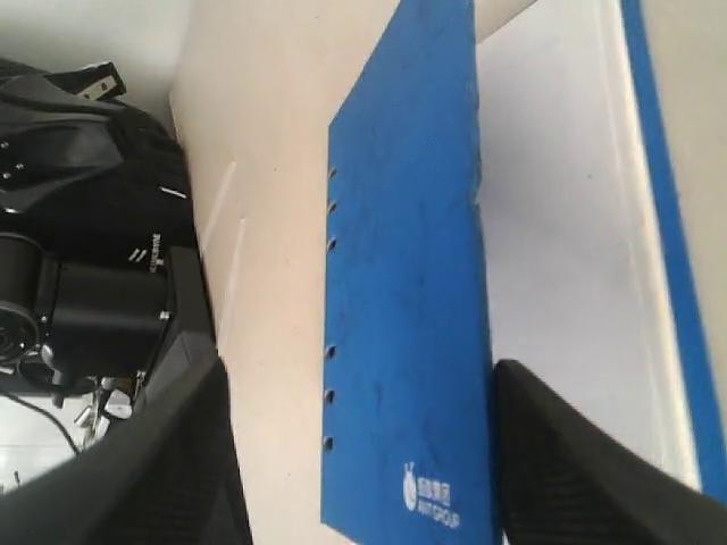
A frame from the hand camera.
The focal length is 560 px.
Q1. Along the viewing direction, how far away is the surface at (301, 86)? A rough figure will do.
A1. Approx. 0.41 meters.

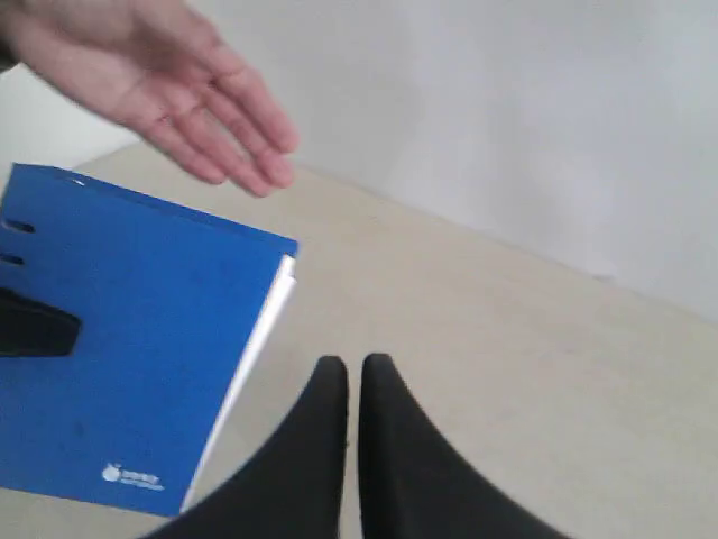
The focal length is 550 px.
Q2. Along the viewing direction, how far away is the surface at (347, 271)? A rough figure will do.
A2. Approx. 0.68 meters.

